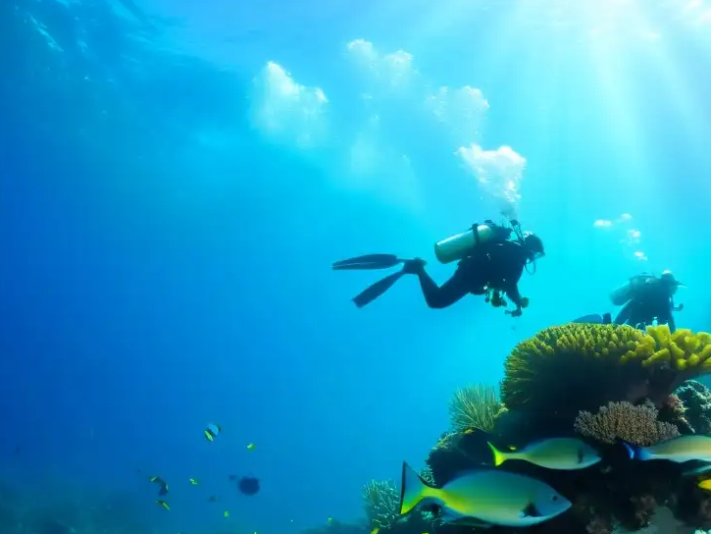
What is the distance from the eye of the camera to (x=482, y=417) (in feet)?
27.6

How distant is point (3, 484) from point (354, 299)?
33384 millimetres

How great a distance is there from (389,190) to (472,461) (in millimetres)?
39685

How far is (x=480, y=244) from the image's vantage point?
305 inches

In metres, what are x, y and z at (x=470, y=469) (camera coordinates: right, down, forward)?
(0.69, 1.21, 2.79)

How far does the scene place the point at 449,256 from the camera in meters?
7.97

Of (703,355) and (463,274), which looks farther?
(463,274)

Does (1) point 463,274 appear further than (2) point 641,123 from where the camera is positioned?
No

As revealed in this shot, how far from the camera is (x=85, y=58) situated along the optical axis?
34.6 meters

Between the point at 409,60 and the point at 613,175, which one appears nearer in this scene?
the point at 409,60

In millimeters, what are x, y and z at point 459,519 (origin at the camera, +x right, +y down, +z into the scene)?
(672, 1616, 2973)

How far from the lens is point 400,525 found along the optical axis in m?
8.93

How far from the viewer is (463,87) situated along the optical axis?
111 feet

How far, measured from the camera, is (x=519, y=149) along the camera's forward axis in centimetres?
3887

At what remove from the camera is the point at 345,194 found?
1876 inches

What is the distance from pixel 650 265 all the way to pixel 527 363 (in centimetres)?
6829

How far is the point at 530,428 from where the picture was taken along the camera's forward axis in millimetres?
5203

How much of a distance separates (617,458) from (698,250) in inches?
2465

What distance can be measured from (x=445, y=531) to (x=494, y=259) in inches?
160

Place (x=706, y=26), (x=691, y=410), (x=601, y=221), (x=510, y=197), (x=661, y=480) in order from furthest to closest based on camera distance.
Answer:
(x=601, y=221) > (x=510, y=197) > (x=706, y=26) > (x=691, y=410) > (x=661, y=480)

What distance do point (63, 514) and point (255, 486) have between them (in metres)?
22.9

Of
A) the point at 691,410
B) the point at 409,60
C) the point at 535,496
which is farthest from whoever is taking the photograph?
the point at 409,60

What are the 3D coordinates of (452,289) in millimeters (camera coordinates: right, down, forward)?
(1669, 377, 8067)
